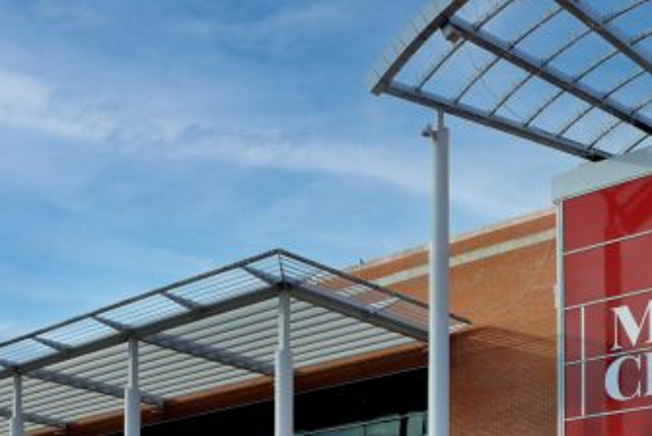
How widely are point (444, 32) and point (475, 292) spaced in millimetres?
8929

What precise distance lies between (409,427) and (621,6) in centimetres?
1366

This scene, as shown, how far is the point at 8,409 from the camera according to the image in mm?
47424

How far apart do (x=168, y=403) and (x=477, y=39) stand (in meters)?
20.0

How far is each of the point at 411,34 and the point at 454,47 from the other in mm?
841

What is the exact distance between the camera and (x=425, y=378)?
3764 cm

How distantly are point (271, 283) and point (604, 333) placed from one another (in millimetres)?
7445

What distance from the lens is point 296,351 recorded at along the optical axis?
39812 millimetres

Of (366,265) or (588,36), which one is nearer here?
(588,36)

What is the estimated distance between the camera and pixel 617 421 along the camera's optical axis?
3112 cm

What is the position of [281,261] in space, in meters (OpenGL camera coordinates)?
(-0.95, -0.94, -34.13)

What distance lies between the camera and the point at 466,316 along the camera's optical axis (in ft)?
120

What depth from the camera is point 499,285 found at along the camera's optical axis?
3582cm

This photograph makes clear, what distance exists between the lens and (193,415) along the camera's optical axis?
4476cm

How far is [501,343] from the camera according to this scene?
1398 inches

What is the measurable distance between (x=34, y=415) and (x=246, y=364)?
10.9m

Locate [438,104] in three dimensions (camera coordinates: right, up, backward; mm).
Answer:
(2244, 2255, -31719)

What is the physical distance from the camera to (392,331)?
122 feet

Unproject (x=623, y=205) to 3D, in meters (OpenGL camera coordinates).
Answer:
(6.03, 0.27, -32.06)
